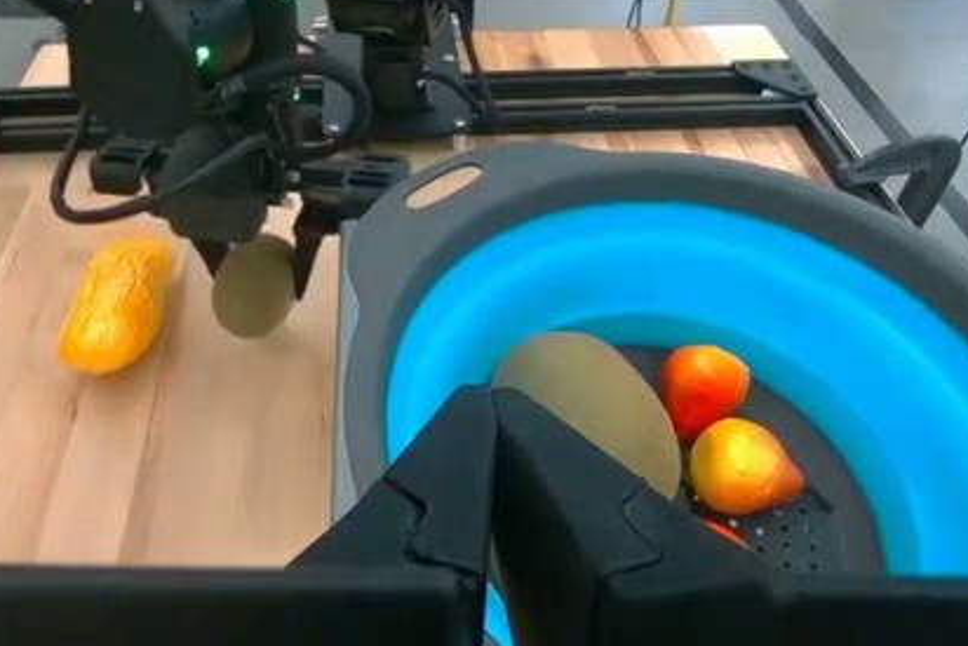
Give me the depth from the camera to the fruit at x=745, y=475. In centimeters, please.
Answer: 25.4 centimeters
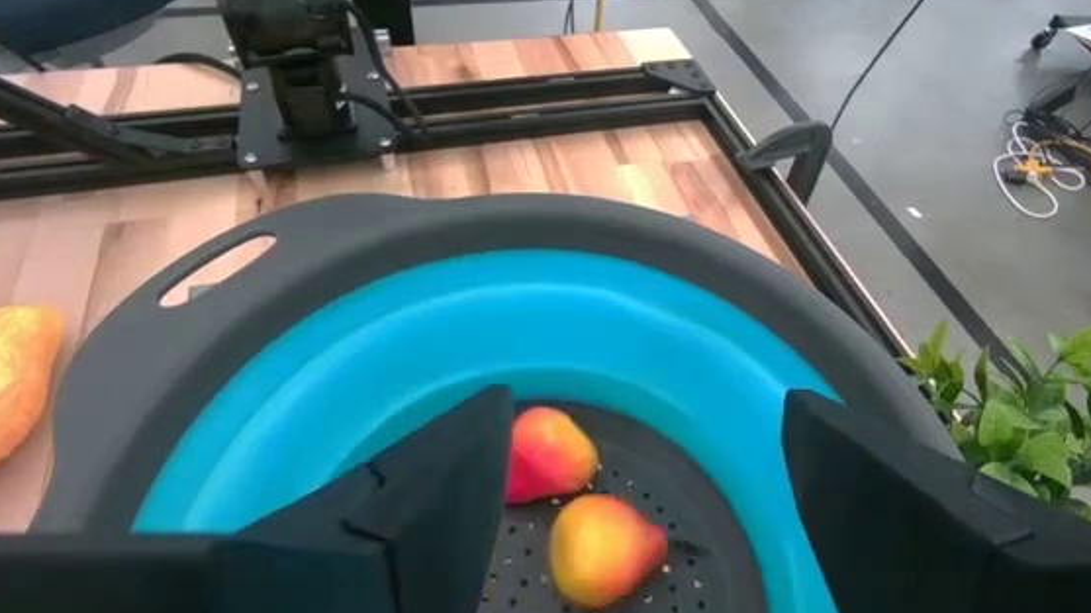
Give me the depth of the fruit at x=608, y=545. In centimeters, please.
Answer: 17.8 centimeters
